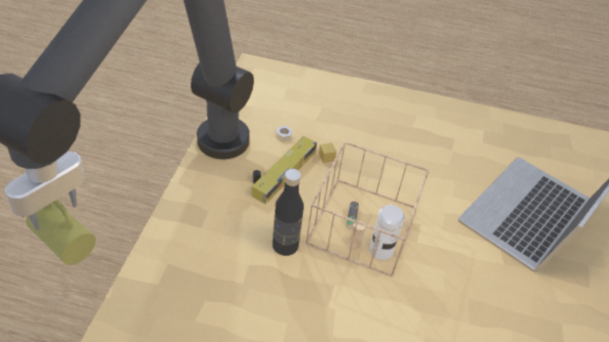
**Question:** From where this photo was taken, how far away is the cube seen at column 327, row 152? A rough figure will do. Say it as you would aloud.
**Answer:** one hundred fifty centimetres

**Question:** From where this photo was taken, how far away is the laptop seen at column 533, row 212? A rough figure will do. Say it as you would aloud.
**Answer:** one hundred forty-five centimetres

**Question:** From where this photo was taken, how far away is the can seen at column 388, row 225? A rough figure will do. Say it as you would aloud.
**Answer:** one hundred twenty-four centimetres

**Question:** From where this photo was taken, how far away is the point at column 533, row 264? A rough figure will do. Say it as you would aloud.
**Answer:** one hundred thirty-five centimetres

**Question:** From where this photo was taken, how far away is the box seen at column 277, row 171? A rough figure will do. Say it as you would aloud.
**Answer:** one hundred forty-four centimetres

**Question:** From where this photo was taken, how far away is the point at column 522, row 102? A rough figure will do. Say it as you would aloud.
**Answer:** two hundred seventy-seven centimetres

